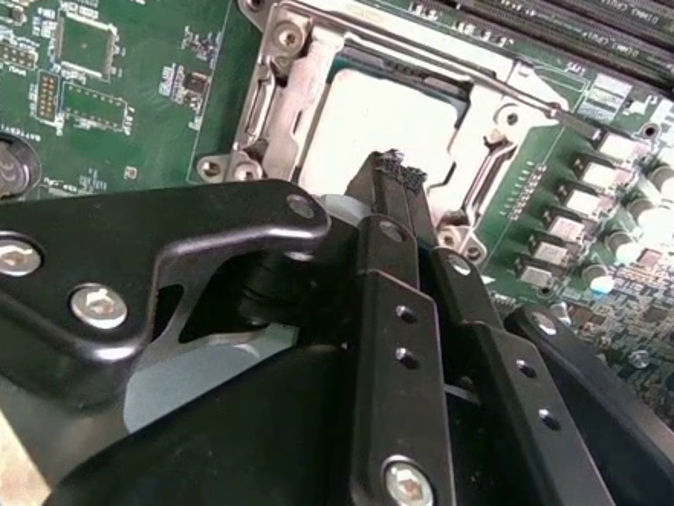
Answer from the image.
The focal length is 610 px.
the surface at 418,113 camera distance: 177 mm.
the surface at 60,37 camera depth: 178 mm.
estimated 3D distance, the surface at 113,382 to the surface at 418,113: 129 mm.
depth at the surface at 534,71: 176 mm.
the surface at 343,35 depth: 167 mm.
